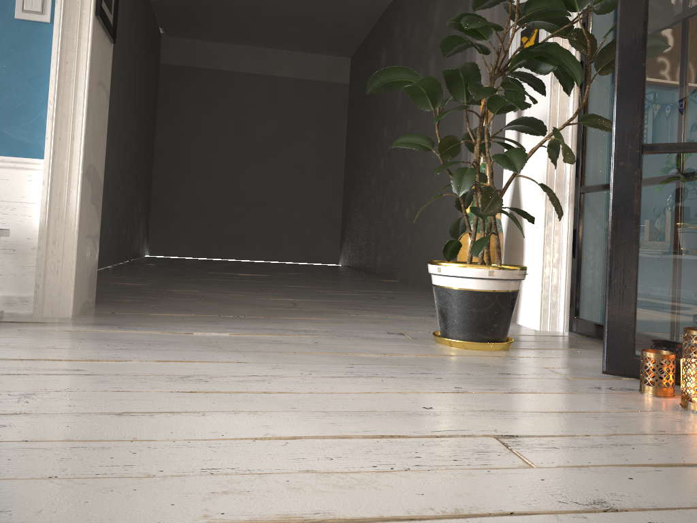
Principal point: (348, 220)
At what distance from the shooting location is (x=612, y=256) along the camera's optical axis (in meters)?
1.73

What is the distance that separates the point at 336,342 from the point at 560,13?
4.58 ft

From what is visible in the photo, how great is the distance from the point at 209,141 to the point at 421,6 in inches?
154

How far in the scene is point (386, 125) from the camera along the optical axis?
647cm

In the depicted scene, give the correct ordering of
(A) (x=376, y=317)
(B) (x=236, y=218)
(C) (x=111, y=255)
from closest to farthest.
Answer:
(A) (x=376, y=317), (C) (x=111, y=255), (B) (x=236, y=218)

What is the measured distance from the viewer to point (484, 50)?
2.27 m

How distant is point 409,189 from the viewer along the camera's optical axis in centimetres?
553

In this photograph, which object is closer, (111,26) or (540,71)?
(540,71)

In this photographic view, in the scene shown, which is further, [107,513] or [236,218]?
[236,218]

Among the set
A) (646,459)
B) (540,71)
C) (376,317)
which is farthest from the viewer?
(376,317)

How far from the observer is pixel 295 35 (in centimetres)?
790

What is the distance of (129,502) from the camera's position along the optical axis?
0.77 m

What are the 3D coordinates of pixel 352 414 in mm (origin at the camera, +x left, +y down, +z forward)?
(-9, 391, 1213)

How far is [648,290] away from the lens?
1687 millimetres

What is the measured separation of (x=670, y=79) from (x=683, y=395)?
86cm

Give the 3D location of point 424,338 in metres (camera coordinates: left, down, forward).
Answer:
(-0.29, 0.45, 2.29)

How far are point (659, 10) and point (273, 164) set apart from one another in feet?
23.1

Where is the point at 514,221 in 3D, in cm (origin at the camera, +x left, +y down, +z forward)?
(-59, 0, 214)

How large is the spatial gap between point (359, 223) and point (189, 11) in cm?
328

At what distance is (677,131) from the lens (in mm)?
1671

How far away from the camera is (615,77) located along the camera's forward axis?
5.76 feet

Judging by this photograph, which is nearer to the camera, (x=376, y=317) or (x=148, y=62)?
(x=376, y=317)

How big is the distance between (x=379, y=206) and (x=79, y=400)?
17.9ft
